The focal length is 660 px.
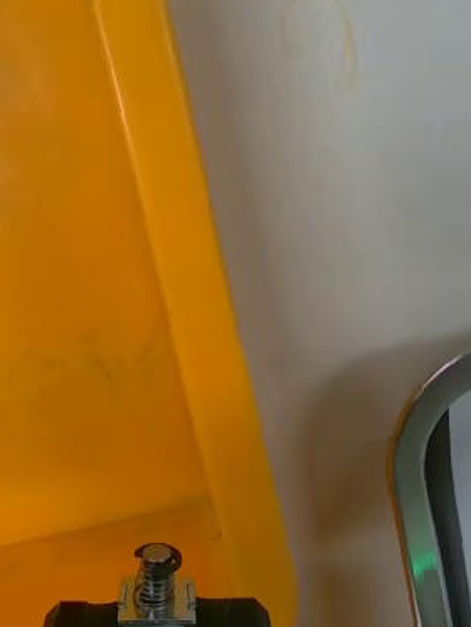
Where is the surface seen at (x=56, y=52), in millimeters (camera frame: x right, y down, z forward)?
(-57, -83, 205)

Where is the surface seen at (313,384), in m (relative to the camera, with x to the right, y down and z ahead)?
(0.027, 0.025, 0.240)

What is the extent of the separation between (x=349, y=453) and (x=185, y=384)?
0.342ft

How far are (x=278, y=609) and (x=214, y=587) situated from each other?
1.9cm

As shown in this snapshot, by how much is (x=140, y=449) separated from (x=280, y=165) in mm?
111

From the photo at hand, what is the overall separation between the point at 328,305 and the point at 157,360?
0.205 ft

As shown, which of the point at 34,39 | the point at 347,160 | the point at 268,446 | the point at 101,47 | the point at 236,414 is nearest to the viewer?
the point at 101,47

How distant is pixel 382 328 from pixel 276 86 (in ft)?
0.296

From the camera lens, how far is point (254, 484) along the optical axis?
17.2 centimetres

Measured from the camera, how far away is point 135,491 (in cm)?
24.1

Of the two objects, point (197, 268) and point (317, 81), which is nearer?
point (197, 268)

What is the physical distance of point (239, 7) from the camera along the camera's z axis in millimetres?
209

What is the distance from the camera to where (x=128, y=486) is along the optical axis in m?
0.240

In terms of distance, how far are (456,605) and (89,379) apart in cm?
16.3

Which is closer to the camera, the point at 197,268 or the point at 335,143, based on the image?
the point at 197,268

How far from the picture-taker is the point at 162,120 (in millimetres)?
150

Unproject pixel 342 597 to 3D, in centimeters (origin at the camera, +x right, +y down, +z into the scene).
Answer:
(4.1, 11.0, 26.1)

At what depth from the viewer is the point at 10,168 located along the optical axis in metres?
0.211

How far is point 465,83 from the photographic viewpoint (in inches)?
8.74

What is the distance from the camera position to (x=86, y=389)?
0.755 ft

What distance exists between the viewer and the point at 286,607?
0.592 ft

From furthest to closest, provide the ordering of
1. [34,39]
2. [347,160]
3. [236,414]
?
[347,160] → [34,39] → [236,414]

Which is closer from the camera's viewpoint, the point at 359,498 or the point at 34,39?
the point at 34,39
